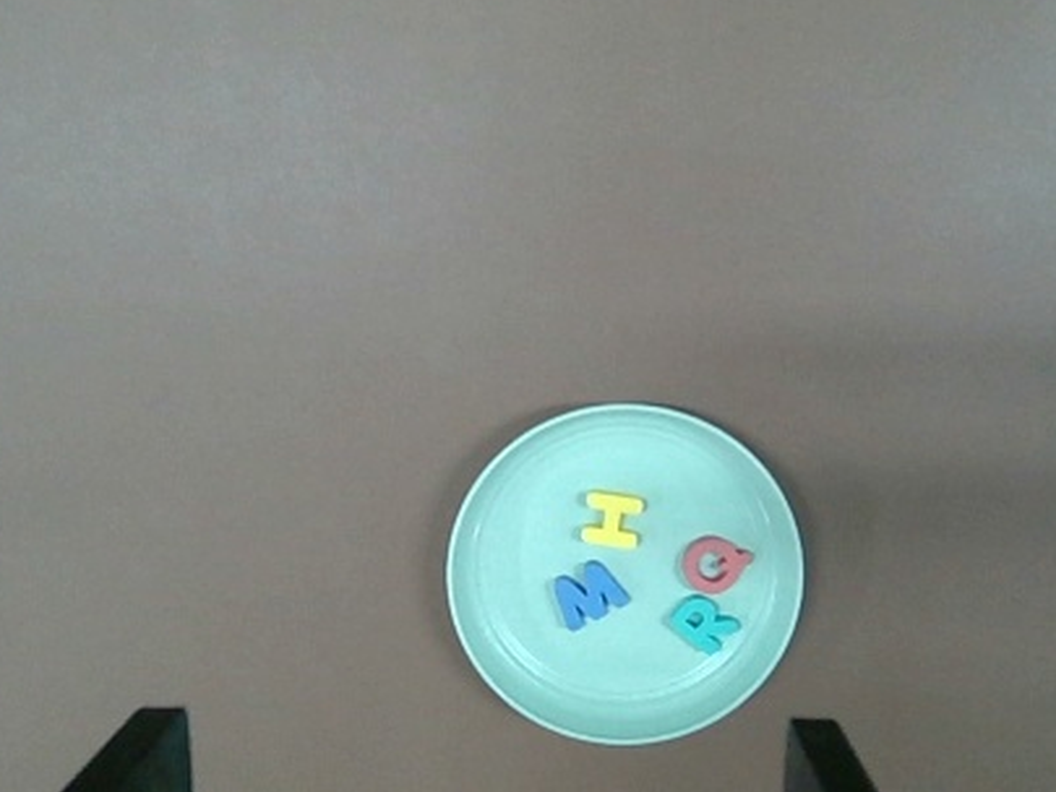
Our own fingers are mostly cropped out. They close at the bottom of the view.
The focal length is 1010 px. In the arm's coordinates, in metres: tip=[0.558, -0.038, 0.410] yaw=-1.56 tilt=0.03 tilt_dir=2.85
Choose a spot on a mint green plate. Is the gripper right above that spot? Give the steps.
Mint green plate: pixel (616, 681)
Where the gripper would land: (542, 412)
Error right in the image ≈ 0.040 m
Error up in the image ≈ -0.160 m
Image right, in the arm's axes = (cos(yaw), sin(yaw)) = (cos(-1.56), sin(-1.56)) = (0.011, -1.000)
Image up, in the arm's axes = (-sin(yaw), cos(yaw)) = (1.000, 0.011)
Move = error right × image right + error up × image up = 0.040 × (0.011, -1.000) + (-0.160) × (1.000, 0.011) = (-0.160, -0.042) m
New position = tip + move = (0.558, -0.038) + (-0.160, -0.042) = (0.398, -0.080) m
Length of the move = √((-0.160)² + (-0.042)²) = 0.165 m
Lined up (within 0.02 m)? 0.165 ≥ 0.02, so no
